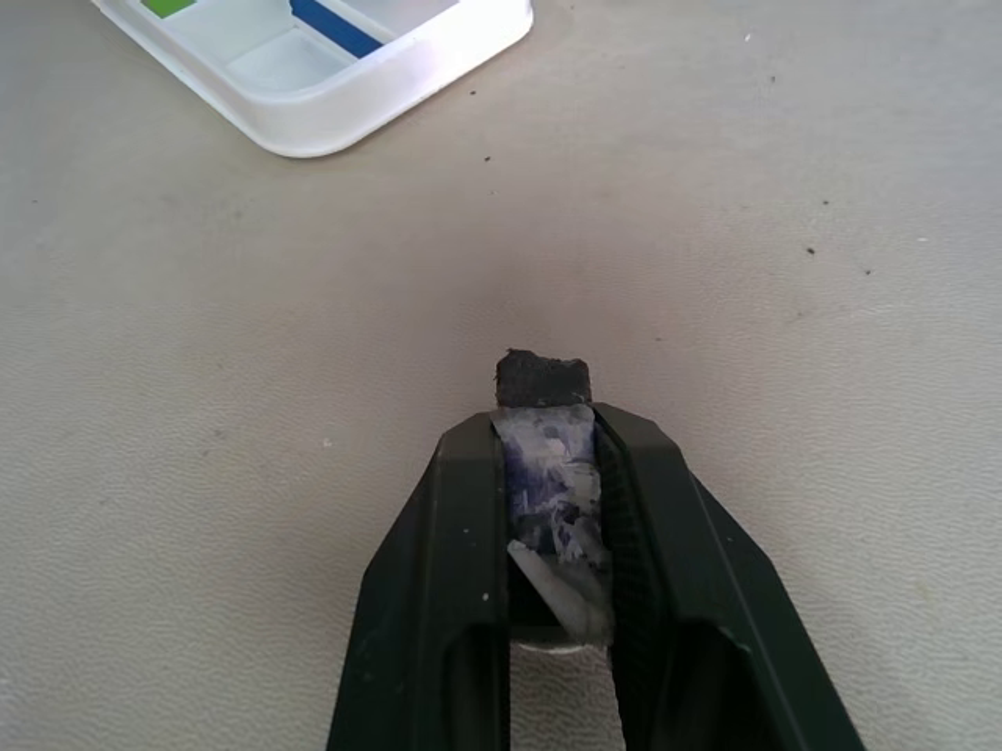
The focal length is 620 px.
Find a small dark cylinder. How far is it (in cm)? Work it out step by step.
Position in the image: (545, 380)
Opposite edges: (495, 378), (589, 378)
Span in the image = 589 - 495 = 94 px
Actual span: about 1.4 cm
Depth = focal length * actual span / span in the image = 620 * 1.4 / 94 = 9.2 cm
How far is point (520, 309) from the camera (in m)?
0.122
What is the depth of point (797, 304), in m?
0.119
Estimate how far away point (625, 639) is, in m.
0.068
